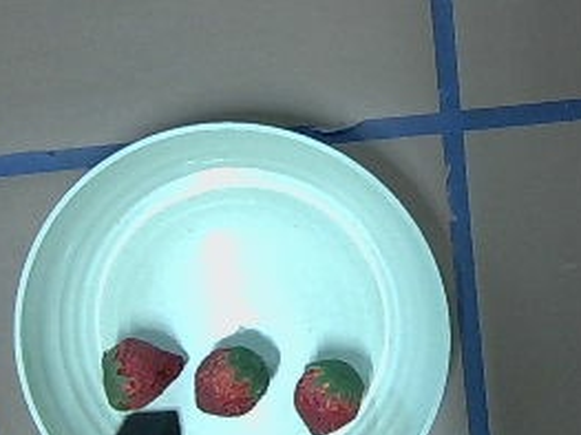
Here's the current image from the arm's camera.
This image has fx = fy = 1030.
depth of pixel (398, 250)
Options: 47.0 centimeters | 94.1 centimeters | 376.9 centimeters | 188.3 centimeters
47.0 centimeters
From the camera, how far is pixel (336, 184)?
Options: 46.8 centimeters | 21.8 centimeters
46.8 centimeters
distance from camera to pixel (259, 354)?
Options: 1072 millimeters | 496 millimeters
496 millimeters
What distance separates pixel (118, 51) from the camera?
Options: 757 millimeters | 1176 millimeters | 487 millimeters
487 millimeters
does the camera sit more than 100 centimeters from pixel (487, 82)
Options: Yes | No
No
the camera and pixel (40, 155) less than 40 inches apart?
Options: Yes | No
Yes
